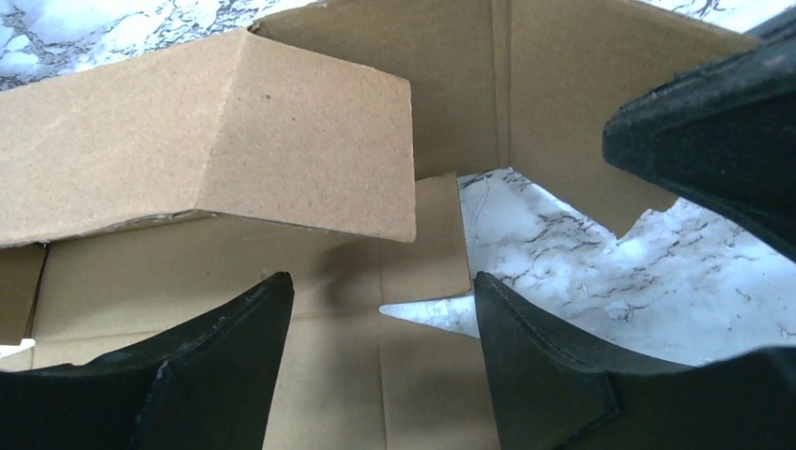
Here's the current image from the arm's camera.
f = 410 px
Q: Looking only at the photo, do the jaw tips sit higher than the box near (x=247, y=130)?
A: no
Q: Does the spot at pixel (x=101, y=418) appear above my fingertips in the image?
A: no
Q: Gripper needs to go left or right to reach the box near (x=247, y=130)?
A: left
